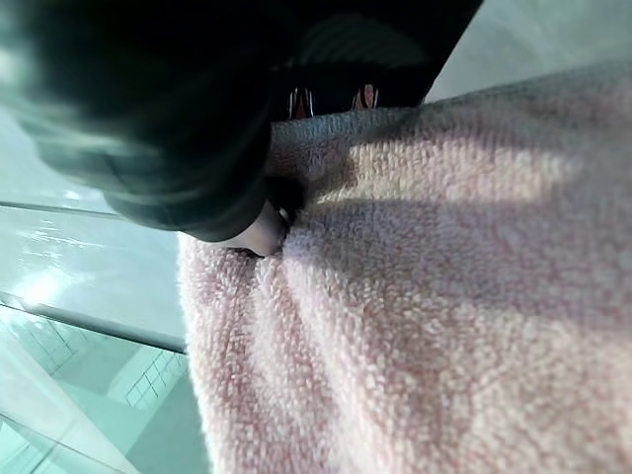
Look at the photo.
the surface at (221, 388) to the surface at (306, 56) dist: 10.8 centimeters
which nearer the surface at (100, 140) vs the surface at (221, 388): the surface at (100, 140)
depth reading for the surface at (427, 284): 9.6 centimeters
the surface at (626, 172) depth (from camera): 9.0 centimeters
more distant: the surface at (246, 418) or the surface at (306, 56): the surface at (306, 56)
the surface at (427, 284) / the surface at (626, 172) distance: 6.6 centimeters
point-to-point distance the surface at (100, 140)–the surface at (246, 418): 7.5 centimeters
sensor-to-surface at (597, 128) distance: 9.8 centimeters
